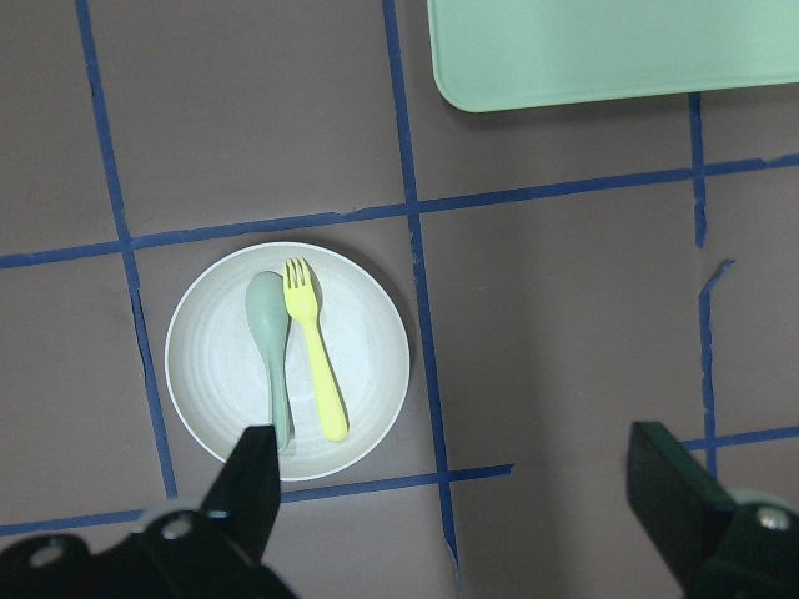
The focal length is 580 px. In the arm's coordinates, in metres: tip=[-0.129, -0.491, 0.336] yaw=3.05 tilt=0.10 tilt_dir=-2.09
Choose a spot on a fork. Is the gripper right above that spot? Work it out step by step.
Fork: at (297, 287)
Going straight down, the gripper lands at: (416, 298)
Offset right in the picture ~ -0.097 m
Offset up in the picture ~ 0.013 m
Picture right, in the arm's axes = (cos(yaw), sin(yaw)) = (cos(3.05), sin(3.05)) = (-0.996, 0.091)
Picture up, in the arm's axes = (-sin(yaw), cos(yaw)) = (-0.091, -0.996)
Move = offset right * picture right + offset up * picture up = -0.097 * (-0.996, 0.091) + 0.013 * (-0.091, -0.996) = (0.095, -0.022) m
Goal = tip + move = (-0.129, -0.491) + (0.095, -0.022) = (-0.034, -0.513) m
Length of the move = sqrt(0.095**2 + (-0.022)**2) = 0.098 m
Lined up (within 0.02 m)? 0.098 >= 0.02, so no
